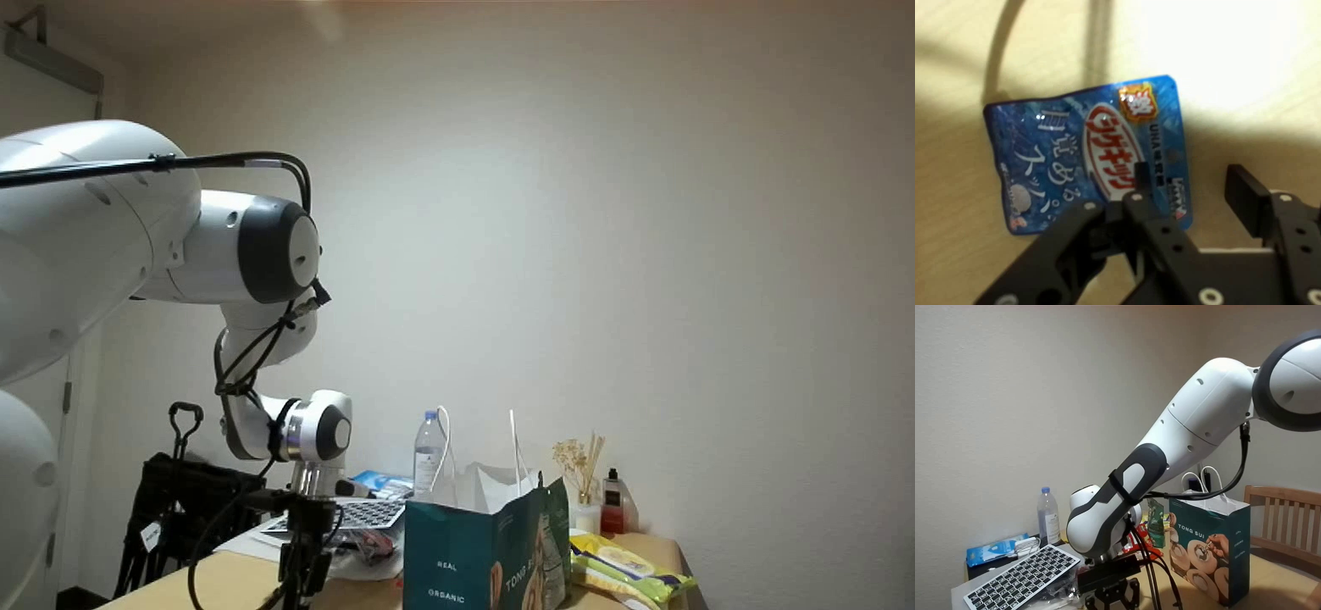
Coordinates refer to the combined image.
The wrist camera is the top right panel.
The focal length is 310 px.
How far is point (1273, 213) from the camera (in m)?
0.116
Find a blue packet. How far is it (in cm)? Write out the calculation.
Pixel: (1067, 156)
Edges: (1001, 181), (1185, 150)
Apparent size = √((1185 - 1001)² + (181 - 150)²) = 187 px
Actual size ≈ 11.5 cm
Depth = focal length · actual size / apparent size = 310 · 11.5 / 187 = 19.1 cm
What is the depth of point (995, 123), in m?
0.189
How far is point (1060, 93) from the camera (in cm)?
18.7
